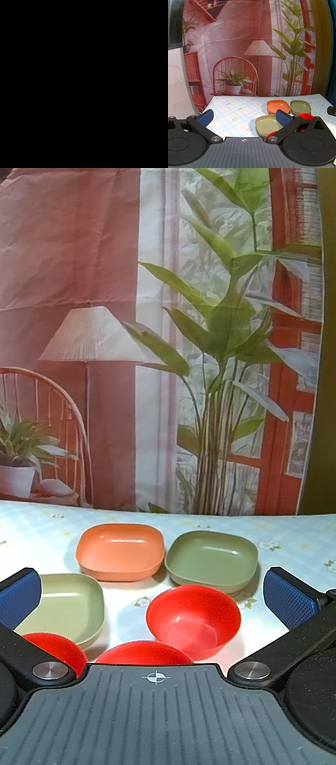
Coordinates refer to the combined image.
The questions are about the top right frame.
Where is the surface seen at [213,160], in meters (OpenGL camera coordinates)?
(-0.021, -0.042, -0.037)

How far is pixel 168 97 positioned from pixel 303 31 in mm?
1469

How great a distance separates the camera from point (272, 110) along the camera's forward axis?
0.554m

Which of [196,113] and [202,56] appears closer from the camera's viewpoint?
[202,56]

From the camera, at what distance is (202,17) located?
23.58 inches

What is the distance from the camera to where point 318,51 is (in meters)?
0.646

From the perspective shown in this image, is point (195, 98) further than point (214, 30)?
Yes

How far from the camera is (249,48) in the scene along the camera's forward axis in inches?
27.13

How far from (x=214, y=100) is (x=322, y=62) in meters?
0.986

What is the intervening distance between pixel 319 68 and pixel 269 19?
59.3 cm

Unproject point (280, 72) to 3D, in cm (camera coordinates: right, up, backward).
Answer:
(21.9, 9.2, -72.4)

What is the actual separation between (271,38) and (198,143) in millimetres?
733

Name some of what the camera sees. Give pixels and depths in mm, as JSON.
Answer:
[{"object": "pale green plate", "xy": [266, 124], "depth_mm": 446}]

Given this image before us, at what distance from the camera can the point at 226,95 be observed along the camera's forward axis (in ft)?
2.691

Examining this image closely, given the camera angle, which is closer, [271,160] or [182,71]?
[271,160]

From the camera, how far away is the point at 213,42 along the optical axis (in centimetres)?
68.0

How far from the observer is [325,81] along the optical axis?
767mm

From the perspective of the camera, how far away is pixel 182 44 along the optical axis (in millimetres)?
694
